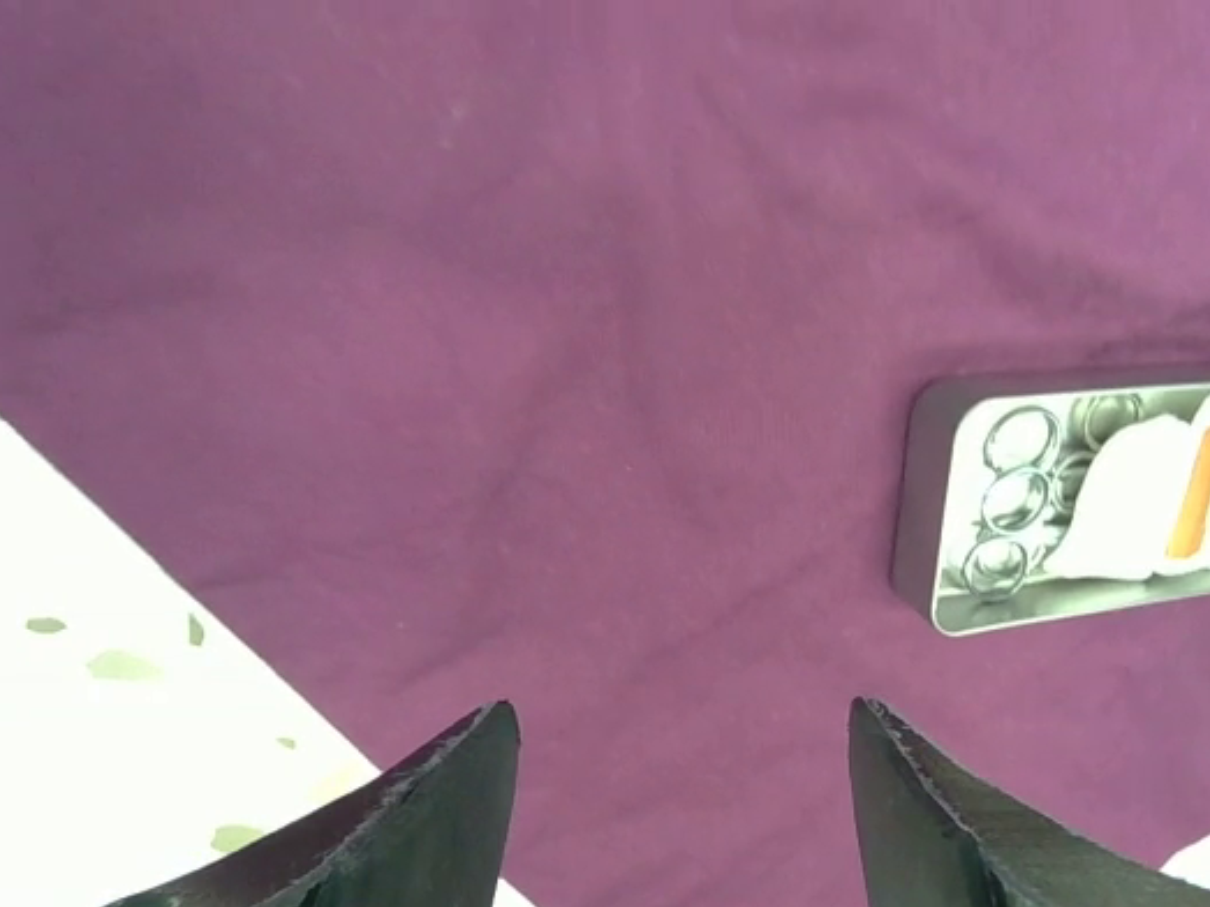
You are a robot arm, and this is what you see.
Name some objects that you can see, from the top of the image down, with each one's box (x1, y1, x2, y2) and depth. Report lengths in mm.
- metal ring: [1076, 393, 1143, 451]; 334 mm
- metal ring: [1050, 449, 1094, 516]; 336 mm
- metal ring: [981, 465, 1053, 534]; 335 mm
- metal ring: [962, 534, 1032, 602]; 343 mm

